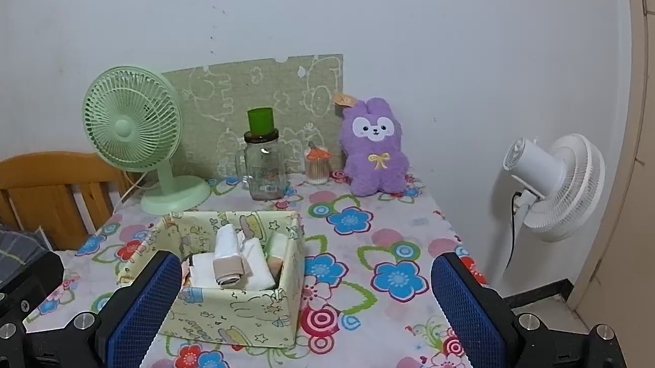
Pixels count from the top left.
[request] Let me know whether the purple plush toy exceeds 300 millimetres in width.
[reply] no
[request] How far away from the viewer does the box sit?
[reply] Close to 288 millimetres.
